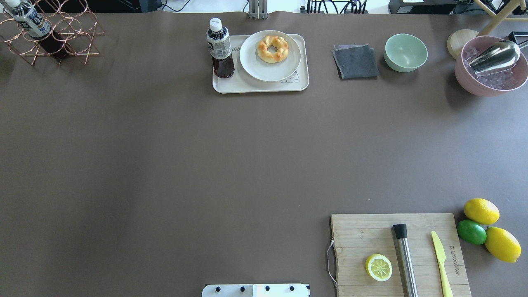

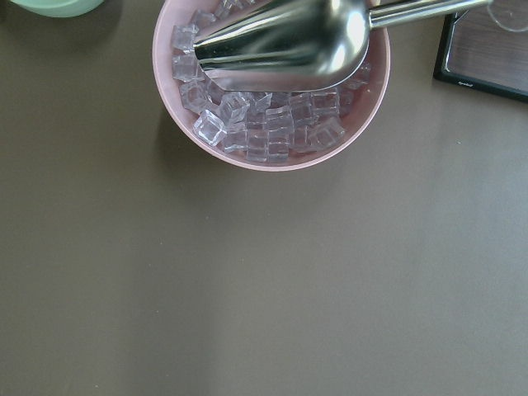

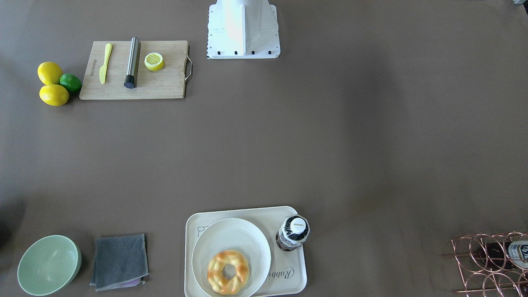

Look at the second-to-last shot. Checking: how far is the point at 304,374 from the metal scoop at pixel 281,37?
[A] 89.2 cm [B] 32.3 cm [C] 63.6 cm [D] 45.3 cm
B
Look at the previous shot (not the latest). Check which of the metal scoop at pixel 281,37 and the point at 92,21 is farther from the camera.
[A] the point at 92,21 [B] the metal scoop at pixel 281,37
A
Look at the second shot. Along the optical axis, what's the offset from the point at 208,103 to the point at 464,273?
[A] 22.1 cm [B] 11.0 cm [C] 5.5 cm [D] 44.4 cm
C
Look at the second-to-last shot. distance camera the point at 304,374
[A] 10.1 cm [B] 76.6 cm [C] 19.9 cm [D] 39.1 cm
D
